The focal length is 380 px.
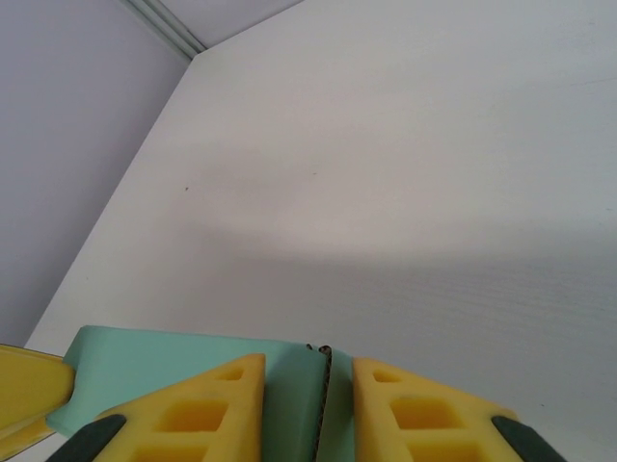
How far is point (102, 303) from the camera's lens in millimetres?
423

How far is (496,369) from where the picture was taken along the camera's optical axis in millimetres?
153

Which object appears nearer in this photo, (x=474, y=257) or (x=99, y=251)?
(x=474, y=257)

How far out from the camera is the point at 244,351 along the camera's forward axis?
4.11 inches

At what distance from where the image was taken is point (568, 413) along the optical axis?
13.2 cm

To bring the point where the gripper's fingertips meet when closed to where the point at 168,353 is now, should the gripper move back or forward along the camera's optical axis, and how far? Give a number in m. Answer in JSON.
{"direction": "forward", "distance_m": 0.034}

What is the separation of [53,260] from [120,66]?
12.94 inches

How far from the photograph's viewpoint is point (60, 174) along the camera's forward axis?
0.570 meters

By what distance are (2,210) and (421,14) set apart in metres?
0.590

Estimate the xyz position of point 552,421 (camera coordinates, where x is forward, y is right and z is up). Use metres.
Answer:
(0.134, 0.087, -0.069)

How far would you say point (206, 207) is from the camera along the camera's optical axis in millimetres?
374

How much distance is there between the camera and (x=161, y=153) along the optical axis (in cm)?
53.7

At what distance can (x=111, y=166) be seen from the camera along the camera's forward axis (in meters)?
0.618

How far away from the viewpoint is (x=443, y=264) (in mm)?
189

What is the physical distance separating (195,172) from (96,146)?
28.0cm

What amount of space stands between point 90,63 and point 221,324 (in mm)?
532

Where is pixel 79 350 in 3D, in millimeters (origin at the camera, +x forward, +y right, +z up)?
(169, -104, -54)

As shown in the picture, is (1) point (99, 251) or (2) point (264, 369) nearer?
(2) point (264, 369)

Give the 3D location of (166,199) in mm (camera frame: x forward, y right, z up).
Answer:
(446, -171, 37)

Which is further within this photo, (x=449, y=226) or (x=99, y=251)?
(x=99, y=251)

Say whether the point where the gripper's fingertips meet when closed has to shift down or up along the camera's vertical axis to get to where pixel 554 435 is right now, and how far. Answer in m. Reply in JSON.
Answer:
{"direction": "down", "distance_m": 0.037}

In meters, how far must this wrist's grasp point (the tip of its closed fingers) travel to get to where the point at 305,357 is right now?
0.008

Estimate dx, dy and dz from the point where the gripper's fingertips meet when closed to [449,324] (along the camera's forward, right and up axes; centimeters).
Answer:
(7.9, 6.3, -0.8)

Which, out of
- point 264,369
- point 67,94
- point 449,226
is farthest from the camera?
point 67,94

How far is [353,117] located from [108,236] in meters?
0.393

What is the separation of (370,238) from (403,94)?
0.114 m

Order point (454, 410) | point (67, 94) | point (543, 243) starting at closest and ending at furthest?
point (454, 410) → point (543, 243) → point (67, 94)
